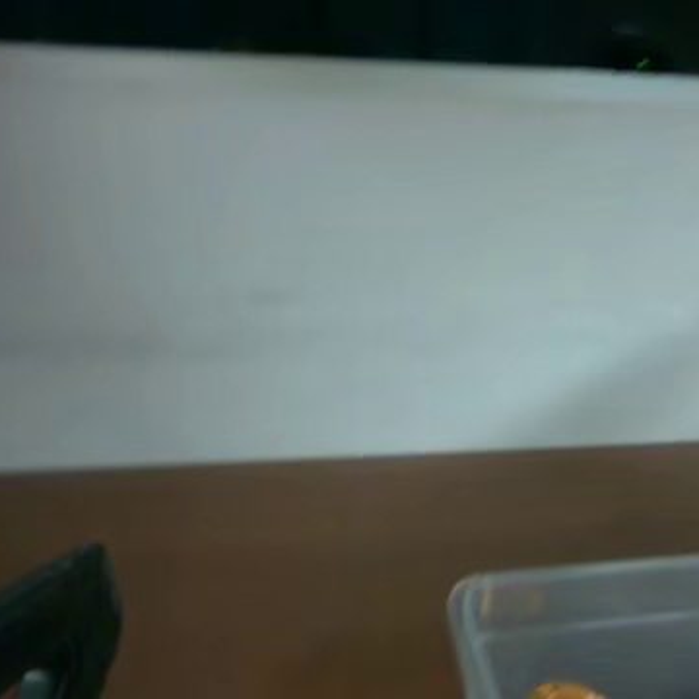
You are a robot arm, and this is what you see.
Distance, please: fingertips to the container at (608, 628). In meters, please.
0.265

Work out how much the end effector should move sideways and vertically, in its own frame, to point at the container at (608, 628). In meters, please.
right by 0.092; down by 0.194

